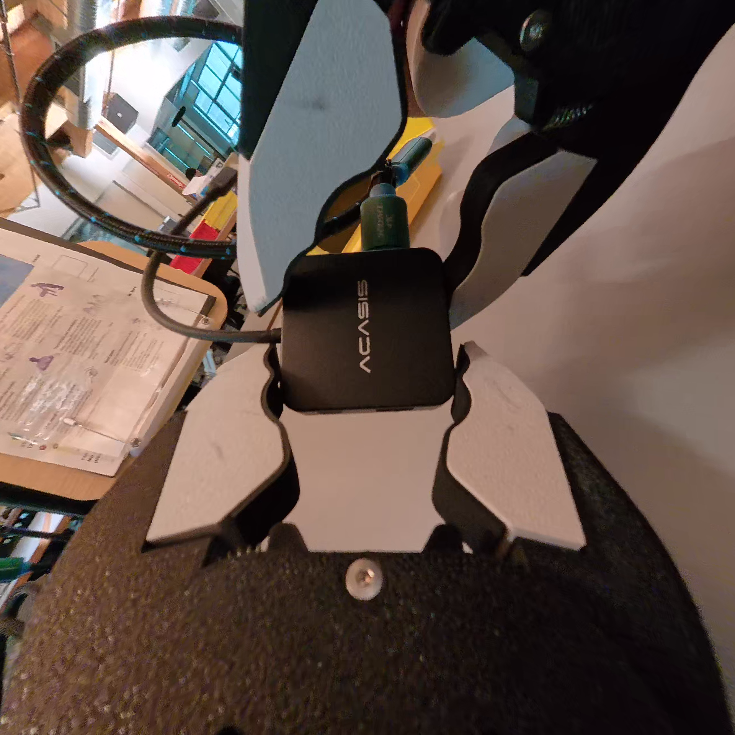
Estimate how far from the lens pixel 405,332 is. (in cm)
10.7 centimeters.

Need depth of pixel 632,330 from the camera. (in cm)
16.8 centimeters.

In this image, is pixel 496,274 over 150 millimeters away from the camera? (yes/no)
No.

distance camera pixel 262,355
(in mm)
111 millimeters.

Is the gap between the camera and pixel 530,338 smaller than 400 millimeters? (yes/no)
Yes.

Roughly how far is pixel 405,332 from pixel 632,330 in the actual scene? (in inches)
5.7 inches.

